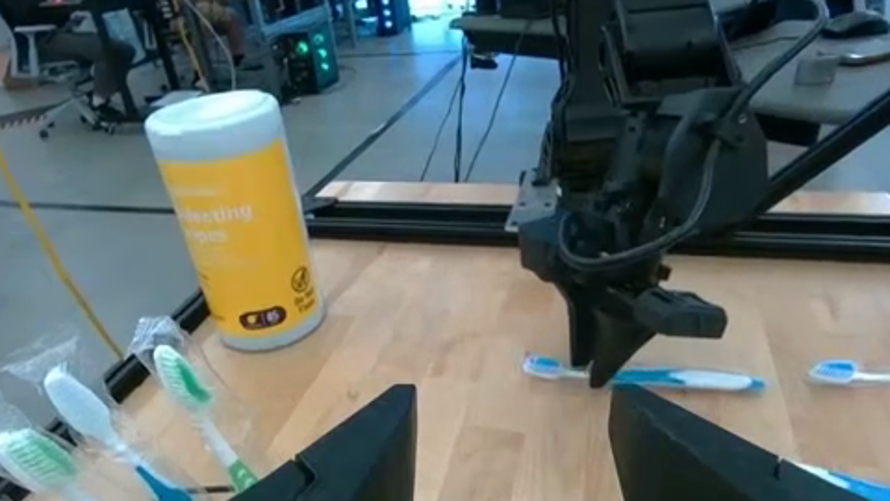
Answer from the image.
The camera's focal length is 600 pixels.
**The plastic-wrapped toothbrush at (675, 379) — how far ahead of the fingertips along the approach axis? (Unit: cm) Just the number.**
33

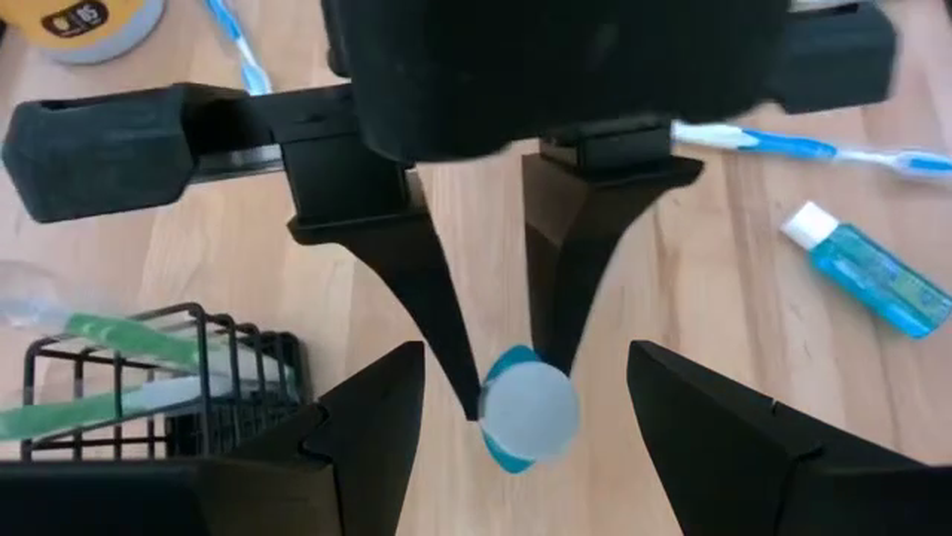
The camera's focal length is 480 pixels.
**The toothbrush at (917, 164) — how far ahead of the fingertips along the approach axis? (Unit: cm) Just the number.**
20

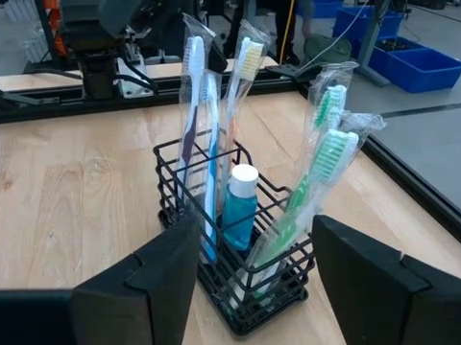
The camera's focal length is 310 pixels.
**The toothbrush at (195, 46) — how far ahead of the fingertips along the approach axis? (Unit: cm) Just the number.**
16

